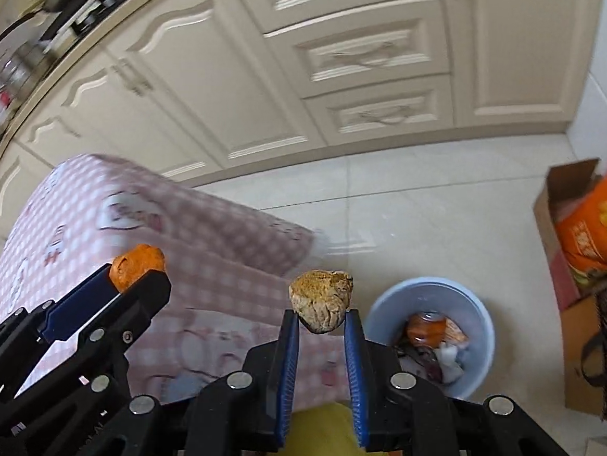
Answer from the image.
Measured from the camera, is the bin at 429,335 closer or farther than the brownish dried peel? Farther
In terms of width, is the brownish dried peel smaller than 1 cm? No
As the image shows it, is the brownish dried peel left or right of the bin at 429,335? Left
